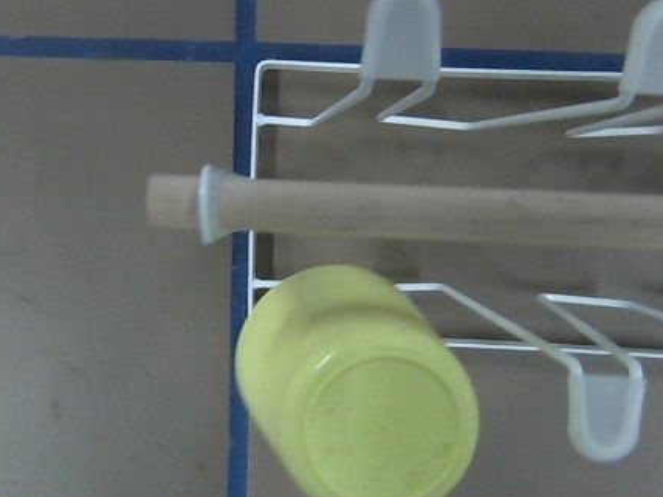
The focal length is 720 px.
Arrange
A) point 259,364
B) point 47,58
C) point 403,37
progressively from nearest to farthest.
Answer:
point 403,37 → point 259,364 → point 47,58

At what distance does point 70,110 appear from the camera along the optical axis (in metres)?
0.347

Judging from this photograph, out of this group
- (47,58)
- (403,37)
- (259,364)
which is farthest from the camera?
(47,58)

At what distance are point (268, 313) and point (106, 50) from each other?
17.3cm

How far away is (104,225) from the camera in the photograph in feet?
1.149

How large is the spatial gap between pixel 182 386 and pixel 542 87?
0.226 metres

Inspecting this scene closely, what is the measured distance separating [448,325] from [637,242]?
18.1cm

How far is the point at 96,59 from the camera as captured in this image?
0.346 meters

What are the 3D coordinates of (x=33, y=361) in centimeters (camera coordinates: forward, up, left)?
(35.4, -5.7, 15.1)

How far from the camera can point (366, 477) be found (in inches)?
7.63

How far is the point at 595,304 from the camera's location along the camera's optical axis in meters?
0.354

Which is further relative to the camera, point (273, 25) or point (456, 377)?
point (273, 25)

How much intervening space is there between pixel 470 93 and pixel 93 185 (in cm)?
18.6

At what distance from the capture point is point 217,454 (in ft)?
1.173

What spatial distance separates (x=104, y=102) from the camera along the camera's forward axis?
0.347 metres

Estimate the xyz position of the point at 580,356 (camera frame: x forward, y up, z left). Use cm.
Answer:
(35.6, -5.3, -12.0)

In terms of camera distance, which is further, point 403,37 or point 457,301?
point 457,301

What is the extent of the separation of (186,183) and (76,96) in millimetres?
201

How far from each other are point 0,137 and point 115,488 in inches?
7.31

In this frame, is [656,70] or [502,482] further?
[502,482]

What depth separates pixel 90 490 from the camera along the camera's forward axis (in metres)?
0.358

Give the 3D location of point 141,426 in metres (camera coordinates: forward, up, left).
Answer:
(0.356, -0.090, 0.096)

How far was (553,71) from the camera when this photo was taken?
345mm
